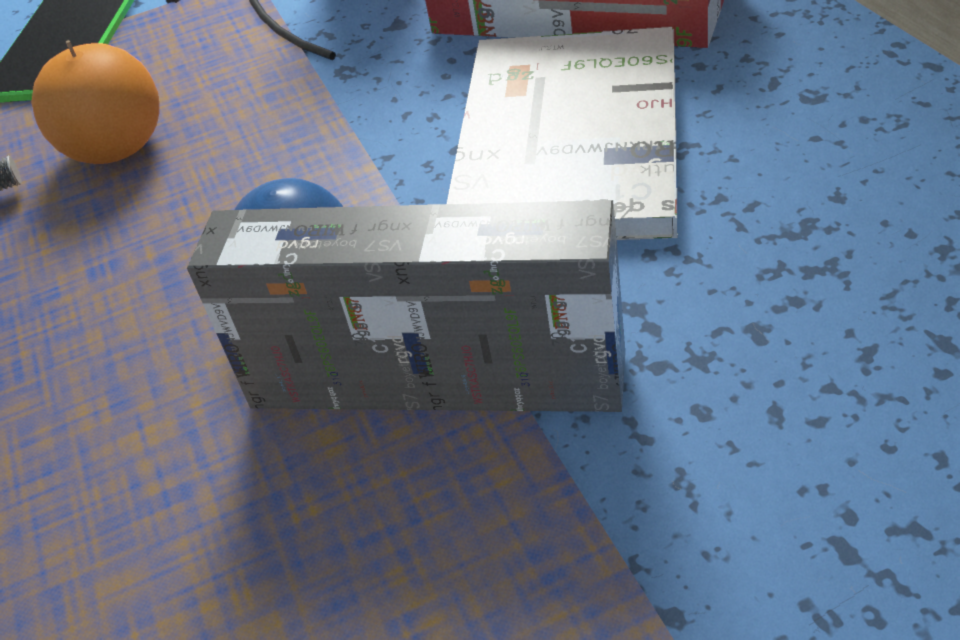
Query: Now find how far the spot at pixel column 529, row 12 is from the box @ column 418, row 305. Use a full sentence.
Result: Taking depth into account, the box @ column 418, row 305 and the spot at pixel column 529, row 12 are 0.329m apart.
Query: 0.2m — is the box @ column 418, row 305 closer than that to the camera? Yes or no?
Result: No
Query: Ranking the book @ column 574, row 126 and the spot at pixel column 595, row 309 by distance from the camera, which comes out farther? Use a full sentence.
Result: Looking at the book @ column 574, row 126 and the spot at pixel column 595, row 309, the one further back is the book @ column 574, row 126.
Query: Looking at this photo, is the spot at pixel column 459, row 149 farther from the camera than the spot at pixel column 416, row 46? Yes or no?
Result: No
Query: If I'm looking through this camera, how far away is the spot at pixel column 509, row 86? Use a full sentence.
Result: From where the picture was taken, the spot at pixel column 509, row 86 is about 0.695m away.
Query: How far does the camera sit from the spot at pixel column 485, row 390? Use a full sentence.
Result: From the viewpoint of this photo, the spot at pixel column 485, row 390 is 0.522m away.
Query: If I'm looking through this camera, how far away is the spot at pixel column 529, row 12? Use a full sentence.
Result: The spot at pixel column 529, row 12 has a depth from the camera of 0.743m.
